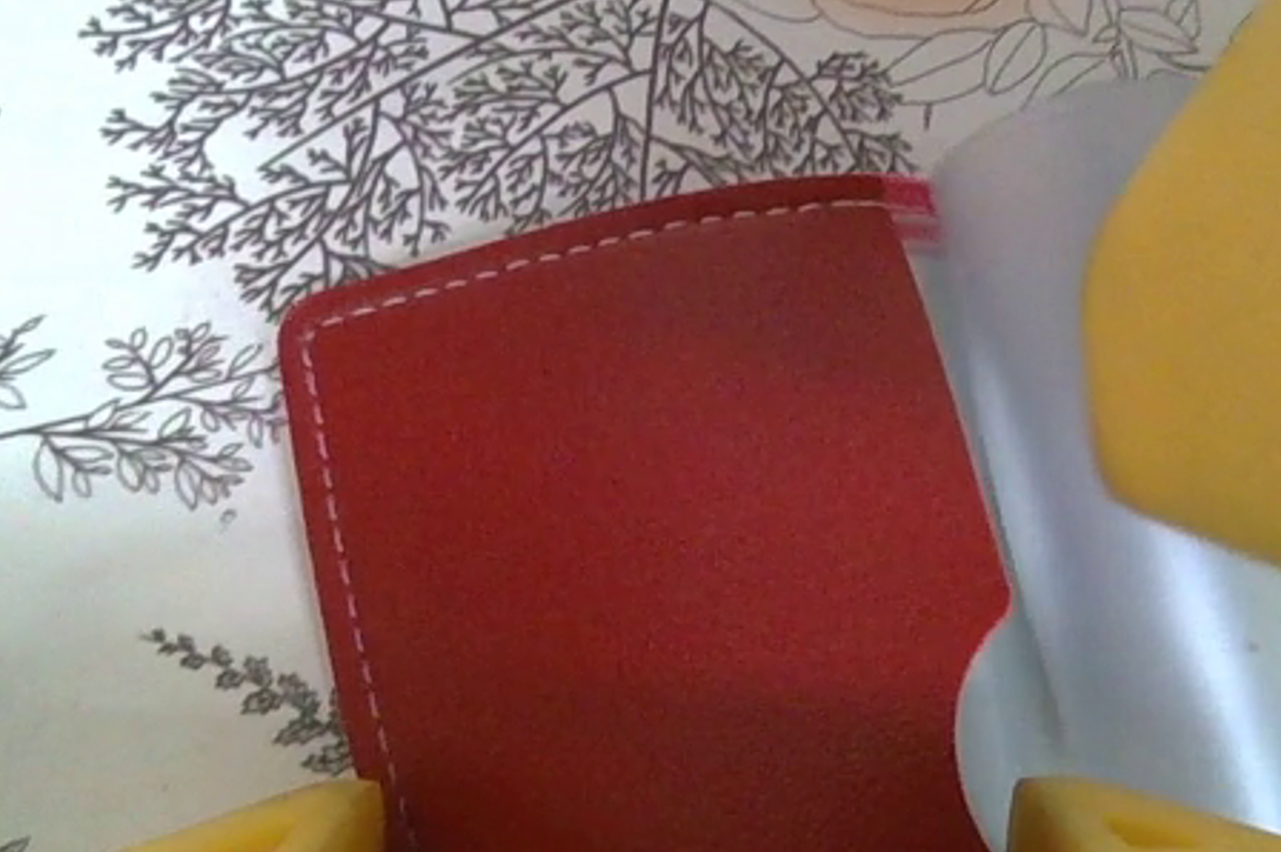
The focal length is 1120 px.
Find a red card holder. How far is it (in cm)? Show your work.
Position in the image: (659, 578)
Opposite edges: (346, 717), (984, 633)
Span in the image = sqrt((984 - 346)**2 + (717 - 633)**2) = 644 px
Physical span ~ 5.8 cm
Depth = focal length * physical span / span in the image = 1120 * 5.8 / 644 = 10.1 cm
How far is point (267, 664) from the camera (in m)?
0.099
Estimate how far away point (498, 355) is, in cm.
10.6
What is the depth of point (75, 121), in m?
0.110
